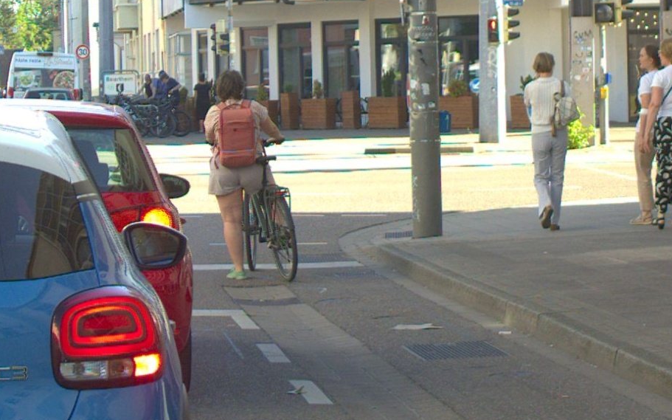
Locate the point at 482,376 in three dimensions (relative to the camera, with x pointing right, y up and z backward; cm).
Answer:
(77, -87, -1344)

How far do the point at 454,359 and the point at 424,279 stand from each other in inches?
225

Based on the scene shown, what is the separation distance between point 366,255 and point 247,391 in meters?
9.85

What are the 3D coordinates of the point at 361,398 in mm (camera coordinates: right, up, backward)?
(127, -936, -12684)

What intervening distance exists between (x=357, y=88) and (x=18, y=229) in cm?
6992

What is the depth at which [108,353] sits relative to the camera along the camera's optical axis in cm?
569

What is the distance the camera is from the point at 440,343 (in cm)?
1540

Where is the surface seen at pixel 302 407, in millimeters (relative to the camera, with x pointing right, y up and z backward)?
(-162, -946, -12292)

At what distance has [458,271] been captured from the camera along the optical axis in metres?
19.1

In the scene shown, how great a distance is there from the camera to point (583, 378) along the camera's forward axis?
1317 centimetres

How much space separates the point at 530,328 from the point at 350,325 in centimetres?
151

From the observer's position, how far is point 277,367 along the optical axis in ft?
46.6

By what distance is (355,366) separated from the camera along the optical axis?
14.3m

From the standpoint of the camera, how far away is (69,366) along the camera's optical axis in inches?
227

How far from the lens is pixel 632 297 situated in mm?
16165

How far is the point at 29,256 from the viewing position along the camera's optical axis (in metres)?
5.66

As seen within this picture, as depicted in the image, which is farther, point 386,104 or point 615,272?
point 386,104

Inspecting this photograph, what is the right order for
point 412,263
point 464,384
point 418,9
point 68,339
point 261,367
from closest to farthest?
point 68,339, point 464,384, point 261,367, point 412,263, point 418,9

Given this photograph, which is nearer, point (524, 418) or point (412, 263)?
point (524, 418)

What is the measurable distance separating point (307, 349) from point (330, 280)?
4.93 m

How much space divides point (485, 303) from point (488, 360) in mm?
3127

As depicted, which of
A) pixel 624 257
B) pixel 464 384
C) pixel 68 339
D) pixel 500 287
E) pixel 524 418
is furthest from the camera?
pixel 624 257

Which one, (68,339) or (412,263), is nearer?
(68,339)
